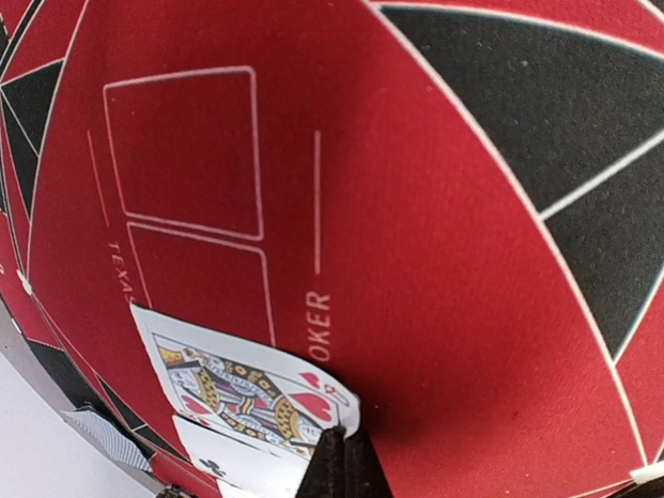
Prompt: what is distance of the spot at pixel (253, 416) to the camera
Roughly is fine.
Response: Around 0.11 m

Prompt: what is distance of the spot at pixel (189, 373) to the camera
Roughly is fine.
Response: Around 0.11 m

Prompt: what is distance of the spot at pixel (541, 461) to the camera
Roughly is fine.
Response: Around 0.08 m

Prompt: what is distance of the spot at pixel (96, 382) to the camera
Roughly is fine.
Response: Around 0.17 m

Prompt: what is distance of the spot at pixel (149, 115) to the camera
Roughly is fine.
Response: Around 0.07 m

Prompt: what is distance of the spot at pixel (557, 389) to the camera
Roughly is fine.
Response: Around 0.07 m

